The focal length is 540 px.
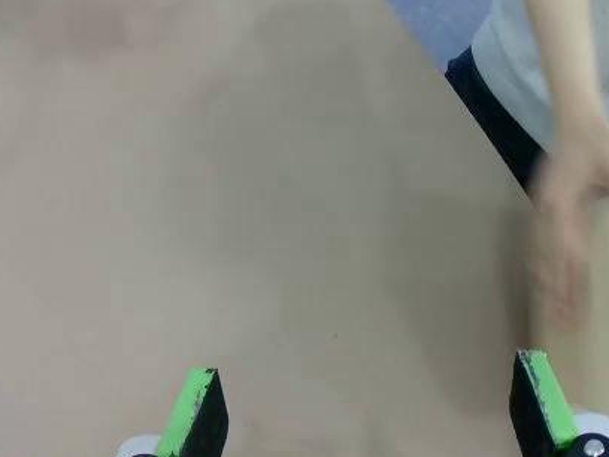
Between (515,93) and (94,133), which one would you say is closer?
(94,133)

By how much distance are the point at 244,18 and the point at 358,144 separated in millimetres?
174

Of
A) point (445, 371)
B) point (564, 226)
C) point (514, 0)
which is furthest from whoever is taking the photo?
point (514, 0)

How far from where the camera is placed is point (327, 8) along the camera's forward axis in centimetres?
52.8

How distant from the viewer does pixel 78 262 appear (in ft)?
1.434

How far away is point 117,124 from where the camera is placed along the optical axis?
0.473m

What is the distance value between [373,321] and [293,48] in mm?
270

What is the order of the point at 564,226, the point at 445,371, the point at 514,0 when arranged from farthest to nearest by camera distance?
1. the point at 514,0
2. the point at 445,371
3. the point at 564,226

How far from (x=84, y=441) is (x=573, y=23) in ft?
1.731

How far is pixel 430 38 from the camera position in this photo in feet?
5.403

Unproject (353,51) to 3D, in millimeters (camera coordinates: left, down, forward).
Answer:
(-48, -174, 518)

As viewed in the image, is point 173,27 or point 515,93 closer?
point 173,27

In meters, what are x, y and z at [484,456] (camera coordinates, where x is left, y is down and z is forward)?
(-0.156, 0.200, 0.431)

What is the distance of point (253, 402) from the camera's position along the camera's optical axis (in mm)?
424

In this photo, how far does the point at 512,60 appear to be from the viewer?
0.602m

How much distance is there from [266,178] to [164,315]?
0.482 feet

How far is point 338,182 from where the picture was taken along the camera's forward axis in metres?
0.481

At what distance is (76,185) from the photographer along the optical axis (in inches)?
17.86

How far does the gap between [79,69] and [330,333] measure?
1.121 feet

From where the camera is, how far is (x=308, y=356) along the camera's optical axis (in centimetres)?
44.0

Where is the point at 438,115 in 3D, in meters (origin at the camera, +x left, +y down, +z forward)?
(-0.130, -0.109, 0.510)

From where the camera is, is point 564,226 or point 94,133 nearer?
point 564,226

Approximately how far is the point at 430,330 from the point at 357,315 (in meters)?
0.066
